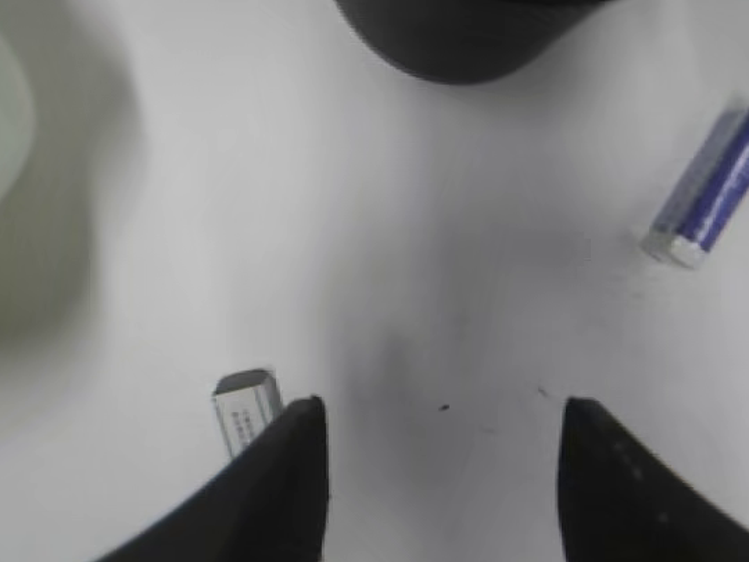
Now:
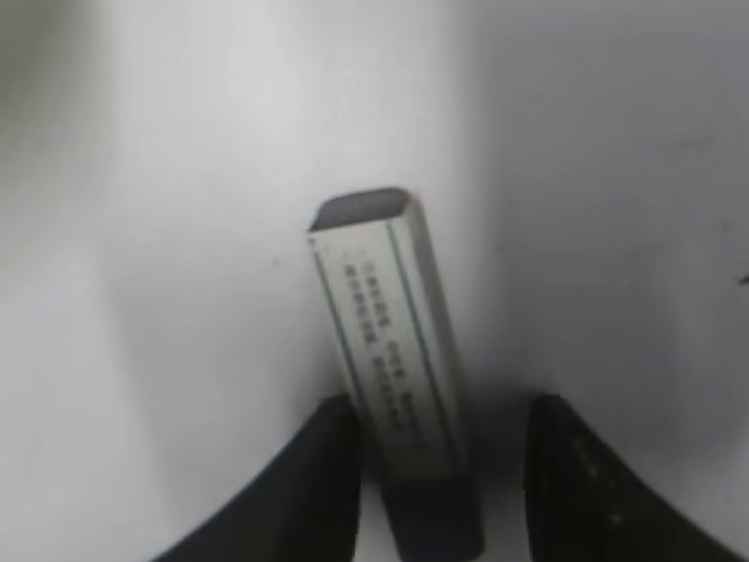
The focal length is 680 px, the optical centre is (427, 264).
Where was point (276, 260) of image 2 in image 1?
[194, 411]
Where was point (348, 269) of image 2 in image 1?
[234, 414]
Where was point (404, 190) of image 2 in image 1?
[265, 370]
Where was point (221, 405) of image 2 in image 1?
[156, 504]
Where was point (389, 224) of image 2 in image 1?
[255, 388]
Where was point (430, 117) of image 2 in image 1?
[279, 332]
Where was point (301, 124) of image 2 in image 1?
[211, 338]
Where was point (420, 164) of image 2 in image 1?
[274, 356]
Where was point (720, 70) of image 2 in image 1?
[416, 306]
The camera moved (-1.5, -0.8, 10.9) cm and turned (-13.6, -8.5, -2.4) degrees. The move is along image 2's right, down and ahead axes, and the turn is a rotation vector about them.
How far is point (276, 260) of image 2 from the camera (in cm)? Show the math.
Match in image 1: (194, 411)
Lens distortion: small
Without the rotation = (194, 411) rotated by (13.6, 8.5, 2.4) degrees = (304, 238)
Shift in x = 304 - 276 = 28 px
Pixels from centre = 304 - 427 = -123 px
Depth = (focal length * move right - pixels from centre * move ahead) / shift = (680 * (-1.5) - (-123) * 10.9) / 28 = (-1020 - (-1340.7)) / 28 = 320.7 / 28 = 11.5 cm
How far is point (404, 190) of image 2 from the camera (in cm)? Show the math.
Match in image 1: (265, 370)
Lens distortion: small
Without the rotation = (265, 370) rotated by (13.6, 8.5, 2.4) degrees = (369, 202)
Shift in x = 369 - 404 = -35 px
Pixels from centre = 369 - 427 = -58 px
Depth = (focal length * move right - pixels from centre * move ahead) / shift = (680 * (-1.5) - (-58) * 10.9) / (-35) = (-1020 - (-632.2)) / (-35) = -387.8 / (-35) = 11.1 cm
